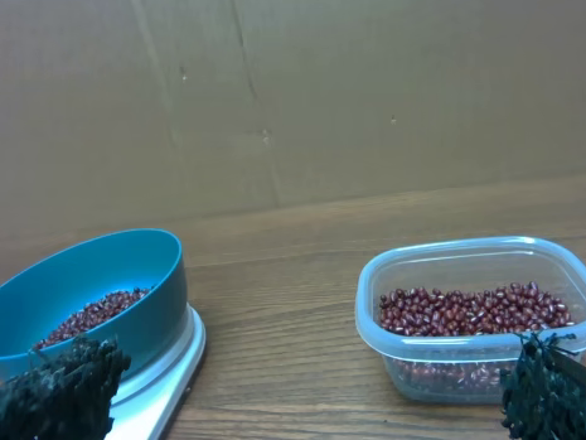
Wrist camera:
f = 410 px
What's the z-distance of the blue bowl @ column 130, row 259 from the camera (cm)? 40.8 cm
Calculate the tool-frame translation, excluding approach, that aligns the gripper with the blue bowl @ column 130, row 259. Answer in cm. left: 19.1 cm and down: 14.2 cm
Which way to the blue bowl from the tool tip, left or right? left
